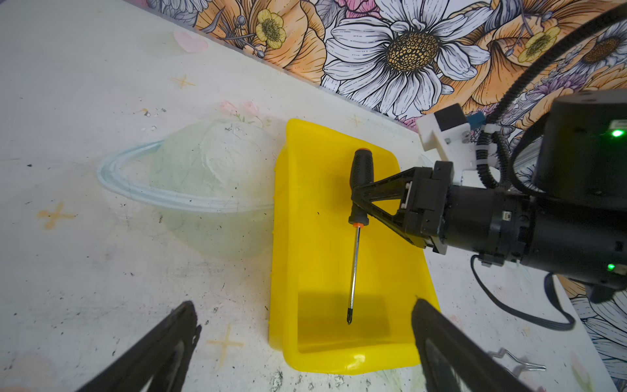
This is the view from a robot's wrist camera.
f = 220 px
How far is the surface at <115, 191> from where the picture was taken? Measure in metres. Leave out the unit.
0.226
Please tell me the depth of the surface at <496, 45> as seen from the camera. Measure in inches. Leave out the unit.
17.8
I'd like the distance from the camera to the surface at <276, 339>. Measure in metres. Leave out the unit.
0.196
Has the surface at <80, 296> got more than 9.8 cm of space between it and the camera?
yes
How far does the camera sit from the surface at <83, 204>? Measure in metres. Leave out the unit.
0.210
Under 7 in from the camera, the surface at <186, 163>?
no
